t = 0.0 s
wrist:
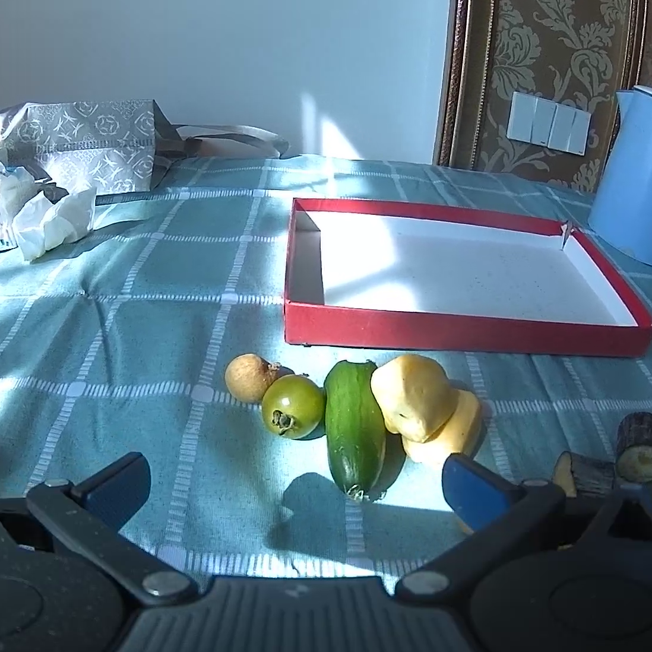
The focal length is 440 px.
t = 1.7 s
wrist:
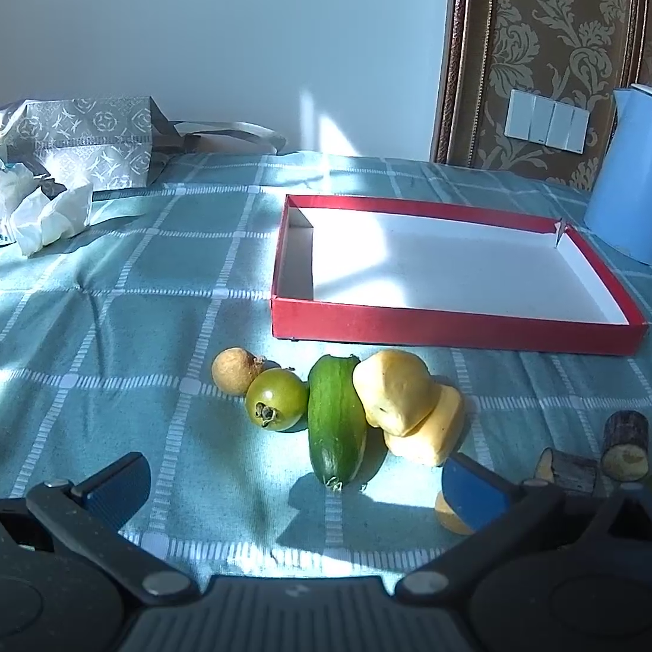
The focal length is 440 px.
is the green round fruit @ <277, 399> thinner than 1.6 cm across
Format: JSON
{"result": false}
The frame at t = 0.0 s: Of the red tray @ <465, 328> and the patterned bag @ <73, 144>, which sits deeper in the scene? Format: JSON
{"result": "patterned bag"}
